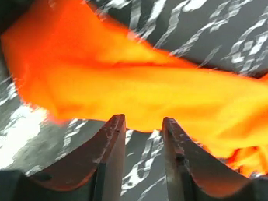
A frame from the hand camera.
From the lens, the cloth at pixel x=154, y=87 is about 24 cm away.
